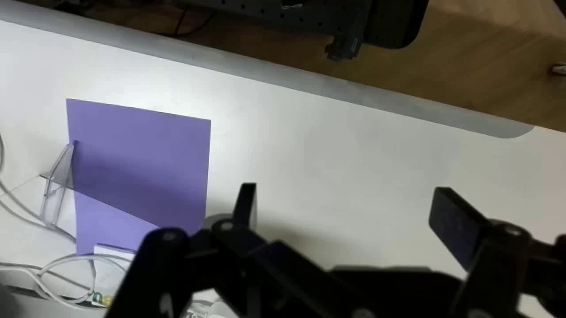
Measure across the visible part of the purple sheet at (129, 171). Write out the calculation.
True size ≈ 26.3 cm
Edges: (72, 176), (207, 166)
Size in the image = √((207 − 72)² + (176 − 166)²) = 135 px
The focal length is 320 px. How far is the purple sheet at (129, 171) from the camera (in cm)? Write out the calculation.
Depth = focal length × true size ÷ size in the image = 320 × 26.3 ÷ 135 = 62.3 cm
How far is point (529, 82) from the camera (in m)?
1.496
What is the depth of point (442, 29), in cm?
142.1
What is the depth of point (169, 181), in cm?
62.5
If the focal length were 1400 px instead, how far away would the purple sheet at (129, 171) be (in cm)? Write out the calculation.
Depth = focal length × true size ÷ size in the image = 1400 × 26.3 ÷ 135 = 272.7 cm
